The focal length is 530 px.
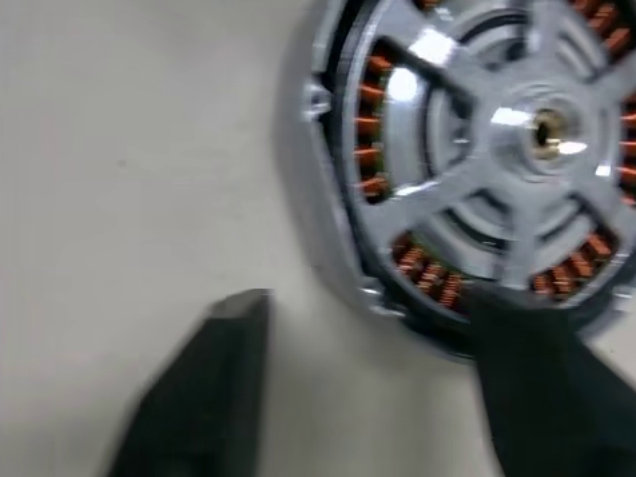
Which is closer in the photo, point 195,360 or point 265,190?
point 195,360

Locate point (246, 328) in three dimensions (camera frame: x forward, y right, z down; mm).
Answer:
(90, -12, 15)

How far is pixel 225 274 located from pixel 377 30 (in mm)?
55

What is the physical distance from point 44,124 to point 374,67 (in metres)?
0.063

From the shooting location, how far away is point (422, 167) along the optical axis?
0.100 meters

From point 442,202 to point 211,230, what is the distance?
46mm

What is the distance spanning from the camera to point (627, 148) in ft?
0.372

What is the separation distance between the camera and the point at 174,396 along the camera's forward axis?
0.227 feet

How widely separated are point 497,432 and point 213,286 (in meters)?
0.060

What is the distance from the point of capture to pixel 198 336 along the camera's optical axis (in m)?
0.085

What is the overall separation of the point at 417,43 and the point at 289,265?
0.164 feet

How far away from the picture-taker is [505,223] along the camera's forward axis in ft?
0.345

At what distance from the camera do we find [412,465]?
11.6 centimetres

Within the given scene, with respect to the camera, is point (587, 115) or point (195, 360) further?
point (587, 115)

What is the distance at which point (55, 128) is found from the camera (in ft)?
0.323

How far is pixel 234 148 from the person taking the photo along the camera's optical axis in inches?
4.22

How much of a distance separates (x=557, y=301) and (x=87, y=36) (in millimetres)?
108

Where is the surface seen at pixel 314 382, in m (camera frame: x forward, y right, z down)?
(0.113, -0.001, 0.031)

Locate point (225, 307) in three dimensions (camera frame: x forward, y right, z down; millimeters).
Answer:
(100, -18, 13)

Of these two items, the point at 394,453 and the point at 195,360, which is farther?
the point at 394,453

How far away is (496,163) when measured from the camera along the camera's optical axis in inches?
3.98
